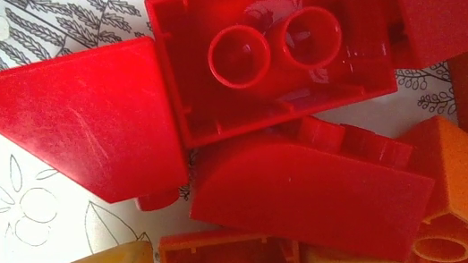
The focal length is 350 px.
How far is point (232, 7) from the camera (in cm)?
8.3
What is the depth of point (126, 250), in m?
0.083
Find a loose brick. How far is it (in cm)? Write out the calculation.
Pixel: (307, 195)
Edge pixels: (198, 156), (426, 205)
Size in pixels = √((426 − 198)² + (205 − 156)²) = 233 px
Physical size ≈ 4.9 cm
Distance = focal length × physical size / size in pixels = 350 × 4.9 / 233 = 7.4 cm
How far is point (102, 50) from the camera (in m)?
0.062
